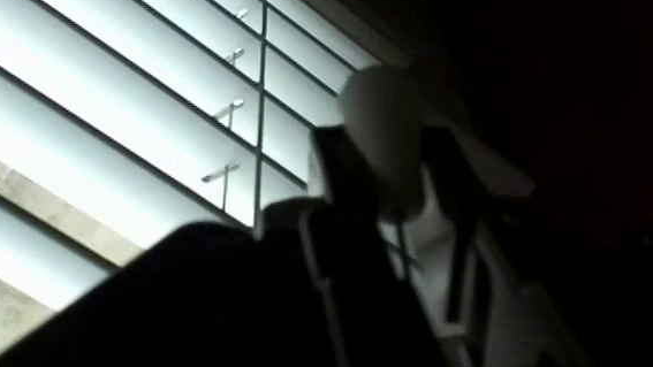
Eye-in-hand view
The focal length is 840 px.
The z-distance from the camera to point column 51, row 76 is 9.9 inches.
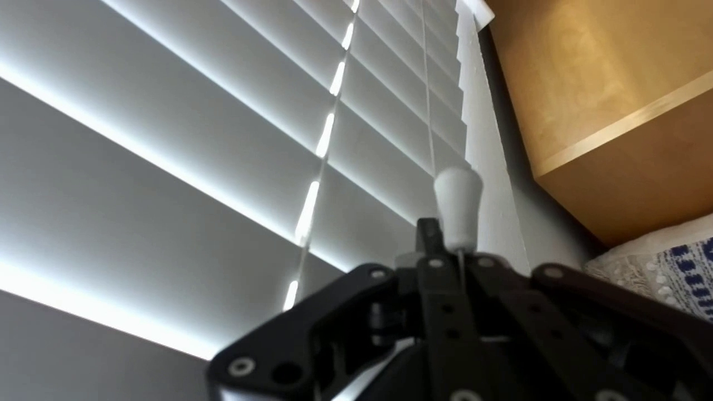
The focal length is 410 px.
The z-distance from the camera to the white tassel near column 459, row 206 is 5.9 inches.
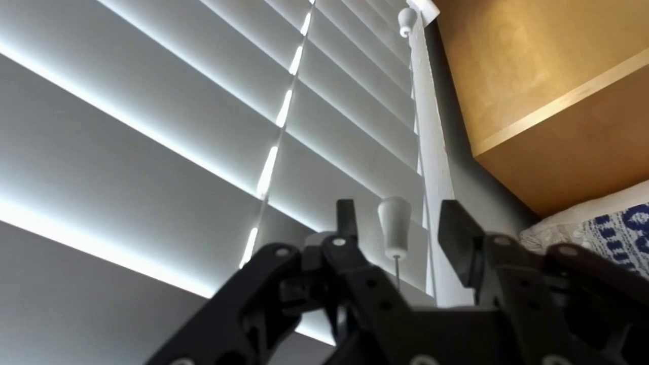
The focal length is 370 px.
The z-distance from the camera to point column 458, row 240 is 5.7 inches.
